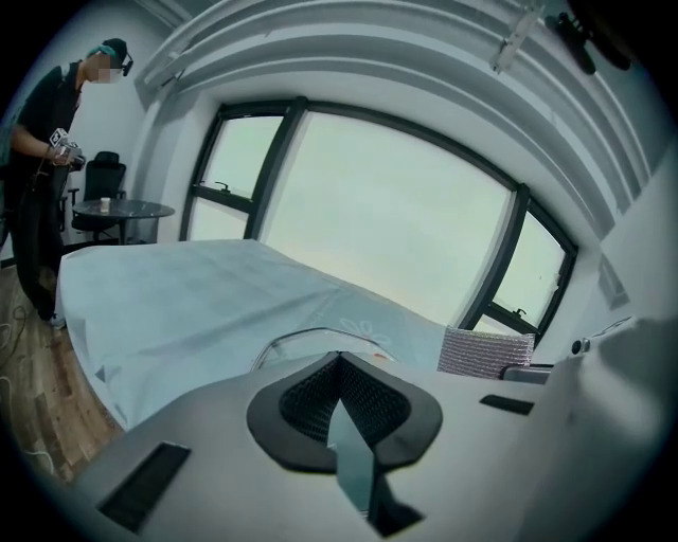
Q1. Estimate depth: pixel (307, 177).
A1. approximately 102.2 cm

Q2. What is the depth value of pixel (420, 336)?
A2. approximately 47.5 cm

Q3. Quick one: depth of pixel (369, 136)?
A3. approximately 88.5 cm

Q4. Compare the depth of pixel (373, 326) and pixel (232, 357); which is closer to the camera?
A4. pixel (232, 357)

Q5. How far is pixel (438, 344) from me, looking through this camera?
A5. approximately 45.7 cm

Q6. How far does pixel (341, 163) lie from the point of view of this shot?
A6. approximately 95.9 cm

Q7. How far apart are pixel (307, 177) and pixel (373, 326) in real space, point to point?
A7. approximately 106.5 cm

